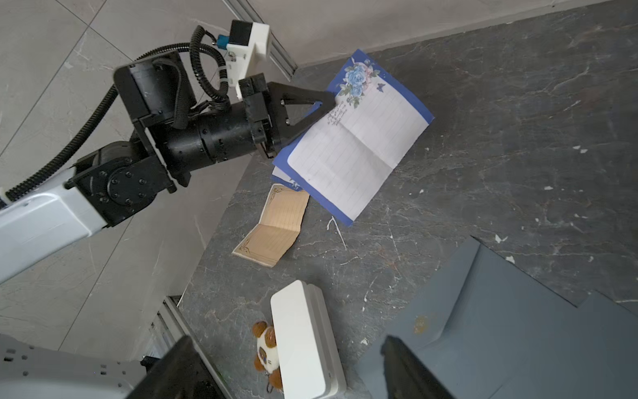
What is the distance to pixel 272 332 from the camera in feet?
1.348

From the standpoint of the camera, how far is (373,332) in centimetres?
38.2

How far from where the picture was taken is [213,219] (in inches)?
29.98

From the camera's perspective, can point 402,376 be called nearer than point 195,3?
Yes

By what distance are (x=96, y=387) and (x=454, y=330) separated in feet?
1.443

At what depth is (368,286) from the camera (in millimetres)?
411

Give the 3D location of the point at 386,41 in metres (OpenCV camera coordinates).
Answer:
(0.146, -0.328, 0.615)

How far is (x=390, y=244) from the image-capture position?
0.418 m

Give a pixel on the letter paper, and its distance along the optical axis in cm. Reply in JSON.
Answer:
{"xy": [357, 146], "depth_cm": 32.1}

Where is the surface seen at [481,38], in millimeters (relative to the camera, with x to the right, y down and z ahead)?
(265, -248, 471)

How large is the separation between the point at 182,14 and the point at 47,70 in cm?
30.2

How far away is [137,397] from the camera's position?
0.068 meters

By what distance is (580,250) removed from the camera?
30.4 centimetres

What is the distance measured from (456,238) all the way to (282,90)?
0.279m

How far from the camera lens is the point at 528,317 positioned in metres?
0.304

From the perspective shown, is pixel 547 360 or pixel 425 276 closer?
pixel 547 360

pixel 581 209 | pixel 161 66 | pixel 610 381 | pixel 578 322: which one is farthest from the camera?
pixel 581 209

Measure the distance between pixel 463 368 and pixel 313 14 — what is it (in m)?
0.679
